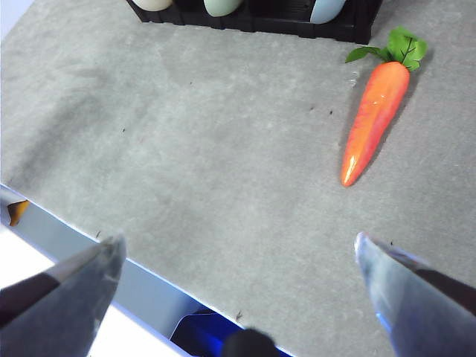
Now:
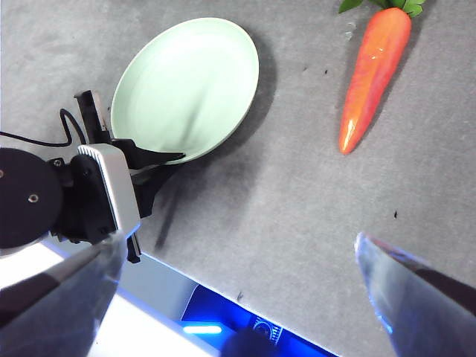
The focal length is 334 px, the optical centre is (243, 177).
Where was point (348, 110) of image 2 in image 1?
[350, 147]
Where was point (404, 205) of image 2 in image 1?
[399, 236]
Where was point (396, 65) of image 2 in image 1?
[394, 111]
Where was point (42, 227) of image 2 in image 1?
moved
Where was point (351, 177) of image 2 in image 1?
[351, 208]
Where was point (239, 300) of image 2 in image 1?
[237, 320]
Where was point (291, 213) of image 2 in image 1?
[293, 238]
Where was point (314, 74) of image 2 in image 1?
[320, 113]
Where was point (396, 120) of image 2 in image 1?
[393, 160]
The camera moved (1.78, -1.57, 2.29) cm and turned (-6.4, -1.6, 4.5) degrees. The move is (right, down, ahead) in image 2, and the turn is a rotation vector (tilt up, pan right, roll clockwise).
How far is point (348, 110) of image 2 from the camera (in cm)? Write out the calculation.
Match in image 1: (350, 147)
Lens distortion: small
With the camera's turn undone = (350, 147) rotated by (6.4, 1.6, -4.5) degrees = (358, 99)
Shift in y = 99 - 110 = -11 px
Pixels from centre = 99 - 177 = -78 px
Depth = (focal length * move down - pixels from centre * move ahead) / shift = (334 * (-1.57) - (-78) * 2.29) / (-11) = (-524.38 - (-178.62)) / (-11) = -345.76 / (-11) = 31.4 cm
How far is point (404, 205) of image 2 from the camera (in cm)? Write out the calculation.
Match in image 1: (399, 236)
Lens distortion: small
With the camera's turn undone = (399, 236) rotated by (6.4, 1.6, -4.5) degrees = (411, 186)
Shift in y = 186 - 205 = -19 px
Pixels from centre = 186 - 177 = 9 px
Depth = (focal length * move down - pixels from centre * move ahead) / shift = (334 * (-1.57) - 9 * 2.29) / (-19) = (-524.38 - 20.61) / (-19) = -544.99 / (-19) = 28.7 cm
